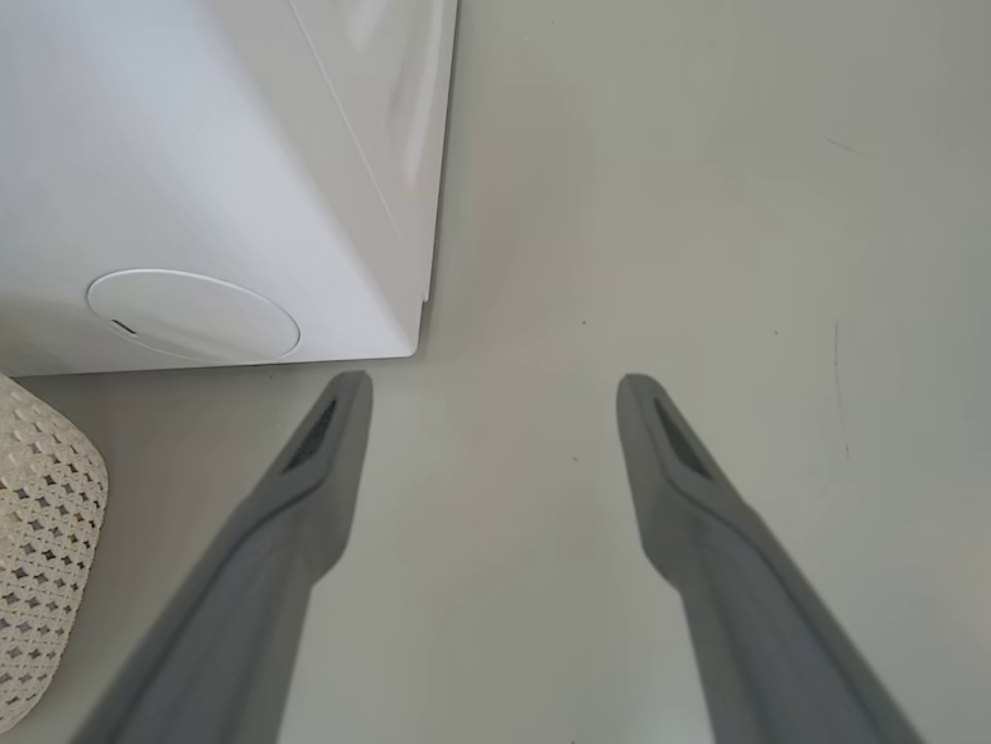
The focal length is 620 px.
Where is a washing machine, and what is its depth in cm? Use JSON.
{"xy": [44, 87], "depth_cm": 18.9}
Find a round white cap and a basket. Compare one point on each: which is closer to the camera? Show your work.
Round white cap: at (191, 315), depth ≈ 31.9 cm
Basket: at (8, 542), depth ≈ 28.7 cm
Comparison: 28.7 < 31.9
Answer: basket
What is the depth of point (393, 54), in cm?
33.8
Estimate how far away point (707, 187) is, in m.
0.403
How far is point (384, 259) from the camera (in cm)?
30.9
